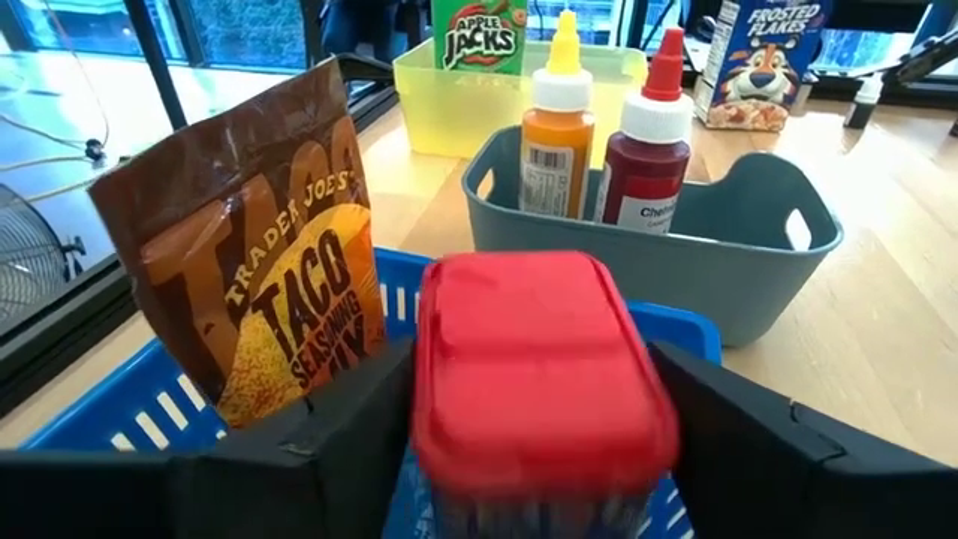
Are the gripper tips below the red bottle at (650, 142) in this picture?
yes
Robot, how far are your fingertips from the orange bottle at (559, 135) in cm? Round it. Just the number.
14
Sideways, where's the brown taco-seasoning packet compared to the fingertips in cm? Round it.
6 left
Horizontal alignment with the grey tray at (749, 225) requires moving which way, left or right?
right
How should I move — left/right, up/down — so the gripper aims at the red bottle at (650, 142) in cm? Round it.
6 right, then 4 up
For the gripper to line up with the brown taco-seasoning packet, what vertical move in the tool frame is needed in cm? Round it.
2 up
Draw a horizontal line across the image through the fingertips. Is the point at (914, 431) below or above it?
below
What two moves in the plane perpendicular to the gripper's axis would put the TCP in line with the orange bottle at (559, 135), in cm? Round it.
2 right, then 4 up
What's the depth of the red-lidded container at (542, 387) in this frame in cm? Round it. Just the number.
8
